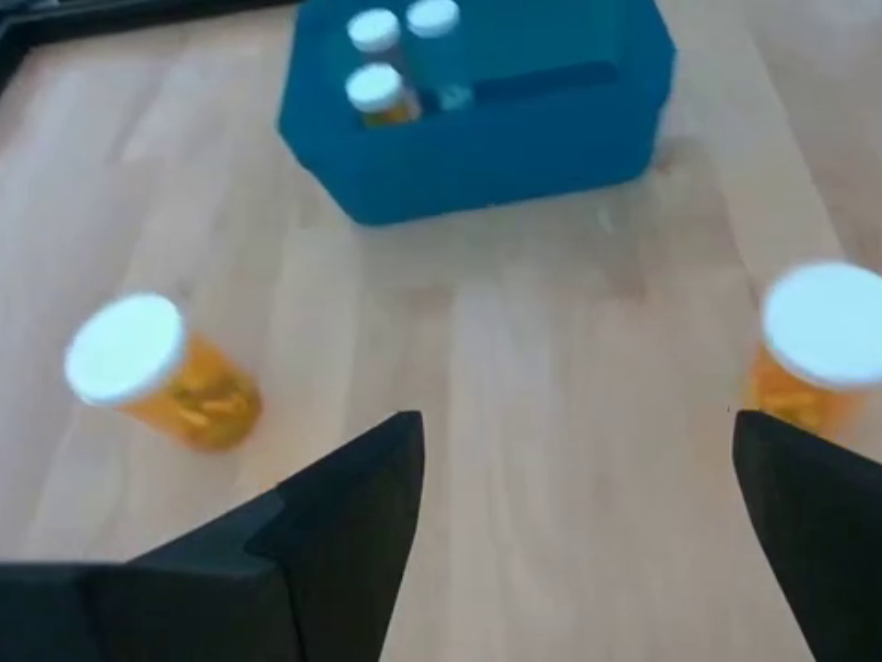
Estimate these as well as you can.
Prompt: Filling the blank in 'the round white cap at (x=840, y=328) is to the ___ of the pale blue bottle at (x=443, y=72)', which word makes it false, right or left?
a: left
b: right
Response: a

Prompt: Of two statements, 'the round white cap at (x=840, y=328) is left of the centre' and 'the round white cap at (x=840, y=328) is right of the centre', which is true, the second or the first?
a: the second
b: the first
Response: a

Prompt: If the camera faces along -z, as in OpenGL, which would have the smaller z coordinate, the round white cap at (x=840, y=328) or the pale blue bottle at (x=443, y=72)?
a: the round white cap
b: the pale blue bottle
Response: b

